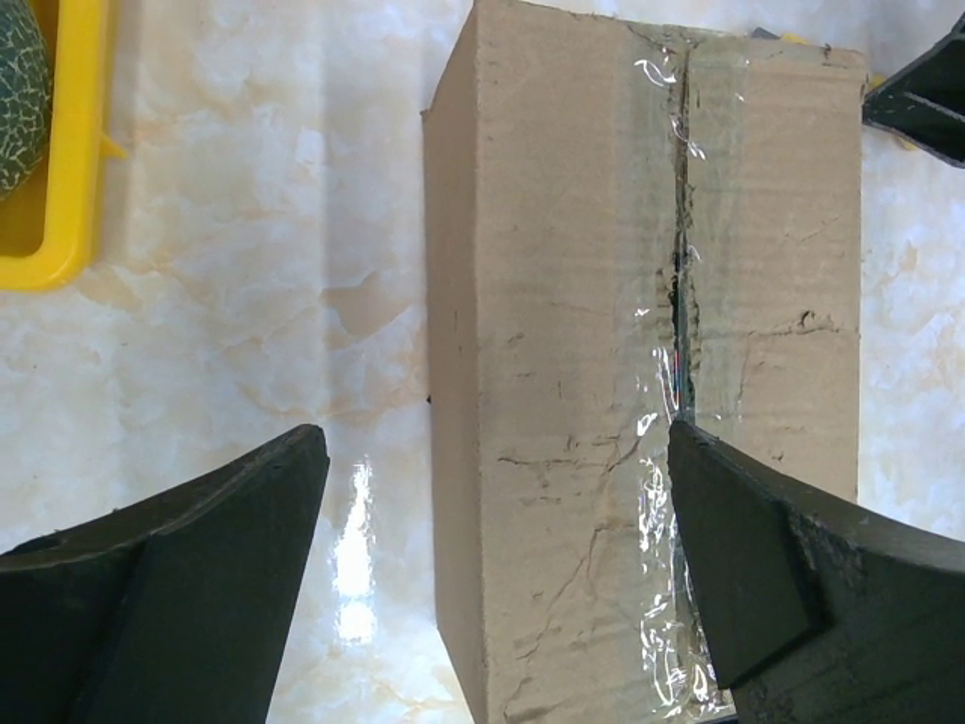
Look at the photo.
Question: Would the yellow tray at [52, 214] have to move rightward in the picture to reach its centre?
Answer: Yes.

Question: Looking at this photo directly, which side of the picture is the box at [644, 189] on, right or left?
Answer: Right.

